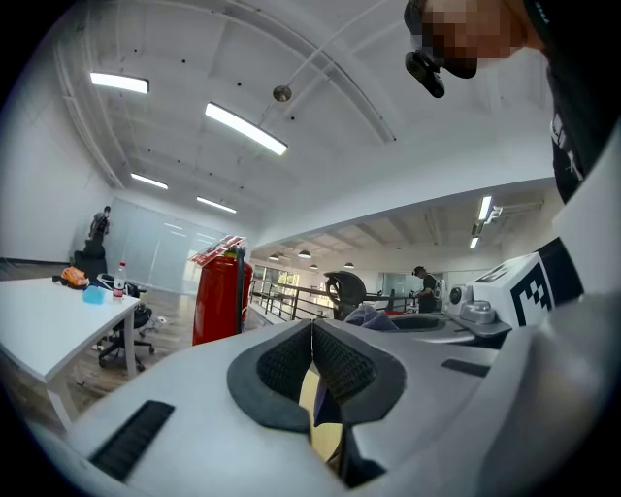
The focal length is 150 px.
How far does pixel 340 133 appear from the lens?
226.4 centimetres

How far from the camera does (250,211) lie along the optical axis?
5.461 m

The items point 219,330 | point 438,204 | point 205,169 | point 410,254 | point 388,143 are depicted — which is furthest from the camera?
point 410,254

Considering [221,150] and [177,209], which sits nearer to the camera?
[221,150]

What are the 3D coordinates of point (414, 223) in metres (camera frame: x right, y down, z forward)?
(3.585, -0.842, 4.441)

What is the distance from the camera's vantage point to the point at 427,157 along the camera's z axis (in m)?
1.519

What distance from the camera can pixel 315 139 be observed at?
2.493 metres

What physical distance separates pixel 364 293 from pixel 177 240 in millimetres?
5790

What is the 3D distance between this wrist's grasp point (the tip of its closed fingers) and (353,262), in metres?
6.440

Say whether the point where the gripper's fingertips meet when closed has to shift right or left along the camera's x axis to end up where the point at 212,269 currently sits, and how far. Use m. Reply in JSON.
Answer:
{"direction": "left", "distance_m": 0.232}

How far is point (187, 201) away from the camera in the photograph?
418.1 cm

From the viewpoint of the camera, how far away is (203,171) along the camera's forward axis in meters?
3.626

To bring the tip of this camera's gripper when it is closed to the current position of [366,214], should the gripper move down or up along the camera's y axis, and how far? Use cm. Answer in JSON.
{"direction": "up", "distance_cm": 57.5}

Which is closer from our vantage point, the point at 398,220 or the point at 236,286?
the point at 236,286

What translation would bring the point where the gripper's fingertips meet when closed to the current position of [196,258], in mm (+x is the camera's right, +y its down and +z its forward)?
(-296, -26, 203)

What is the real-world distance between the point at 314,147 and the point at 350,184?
115.0 centimetres

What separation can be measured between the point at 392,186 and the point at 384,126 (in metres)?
0.982

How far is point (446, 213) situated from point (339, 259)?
444.2cm

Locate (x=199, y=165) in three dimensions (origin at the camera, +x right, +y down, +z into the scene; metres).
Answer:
(-3.289, -2.430, 3.357)

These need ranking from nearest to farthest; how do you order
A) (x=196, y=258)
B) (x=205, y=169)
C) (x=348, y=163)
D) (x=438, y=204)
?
(x=196, y=258)
(x=438, y=204)
(x=348, y=163)
(x=205, y=169)

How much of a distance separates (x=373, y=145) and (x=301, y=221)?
221.9 cm

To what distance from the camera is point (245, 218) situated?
552.9 cm

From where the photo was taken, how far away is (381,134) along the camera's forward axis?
6.228ft

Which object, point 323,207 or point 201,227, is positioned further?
point 201,227

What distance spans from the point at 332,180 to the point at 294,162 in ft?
3.558

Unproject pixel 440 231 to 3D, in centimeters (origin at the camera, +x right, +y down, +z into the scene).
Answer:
(488.8, -62.7, 451.0)

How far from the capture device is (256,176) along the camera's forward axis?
150.97 inches
